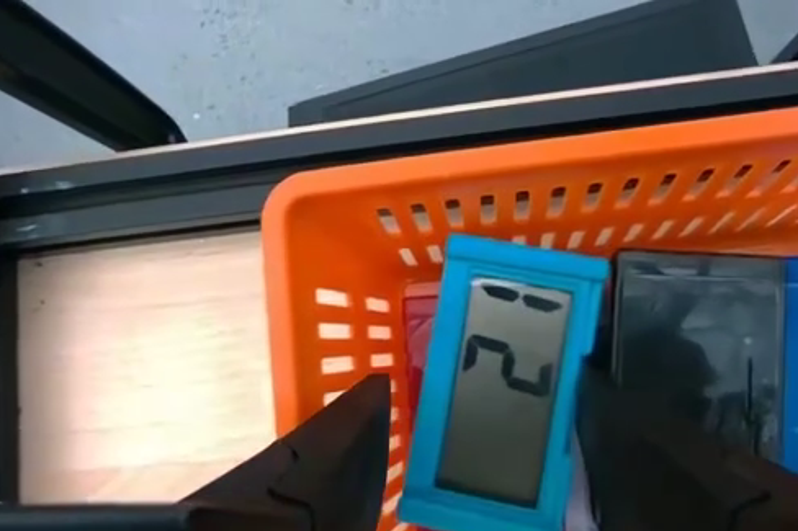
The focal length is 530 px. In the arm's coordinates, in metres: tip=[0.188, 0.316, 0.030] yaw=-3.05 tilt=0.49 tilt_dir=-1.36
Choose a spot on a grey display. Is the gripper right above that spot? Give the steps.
Grey display: pixel (502, 392)
Going straight down, the gripper lands at: (481, 392)
Error right in the image: about 0.005 m
Error up in the image: about 0.001 m
Image right, in the arm's axes = (cos(yaw), sin(yaw)) = (cos(-3.05), sin(-3.05)) = (-0.996, -0.091)
Image up, in the arm's axes = (-sin(yaw), cos(yaw)) = (0.091, -0.996)
Move = error right * image right + error up * image up = 0.005 * (-0.996, -0.091) + 0.001 * (0.091, -0.996) = (-0.005, -0.001) m
New position = tip + move = (0.188, 0.316) + (-0.005, -0.001) = (0.183, 0.315) m
Length of the move = sqrt((-0.005)^2 + (-0.001)^2) = 0.005 m
Lined up (within 0.02 m)? 0.005 < 0.02, so yes
